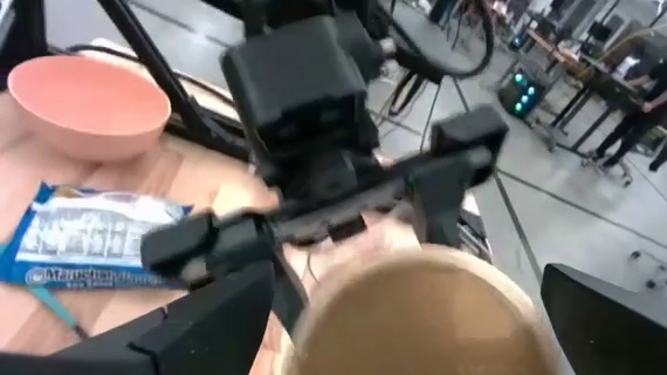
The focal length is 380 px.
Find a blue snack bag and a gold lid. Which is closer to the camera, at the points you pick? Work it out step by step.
Blue snack bag: at (74, 246), depth ≈ 35.0 cm
Gold lid: at (423, 338), depth ≈ 8.4 cm
Compare the depths: 8.4 < 35.0
Closer to the camera: gold lid
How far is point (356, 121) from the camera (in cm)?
16.5
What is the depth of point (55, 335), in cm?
31.9
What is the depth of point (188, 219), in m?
0.171
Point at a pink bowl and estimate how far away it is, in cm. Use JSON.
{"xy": [95, 109], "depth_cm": 47.9}
